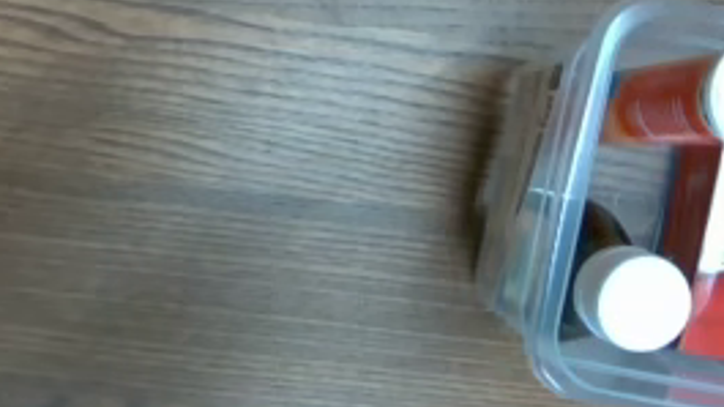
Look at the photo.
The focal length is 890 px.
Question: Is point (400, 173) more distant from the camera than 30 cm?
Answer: yes

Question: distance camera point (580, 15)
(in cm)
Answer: about 38.7 cm

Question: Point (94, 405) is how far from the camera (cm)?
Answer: about 36.0 cm

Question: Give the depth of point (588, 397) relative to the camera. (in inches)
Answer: about 12.1 in

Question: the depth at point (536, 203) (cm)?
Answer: about 31.9 cm

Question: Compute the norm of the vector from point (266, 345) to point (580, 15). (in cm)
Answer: about 19.3 cm

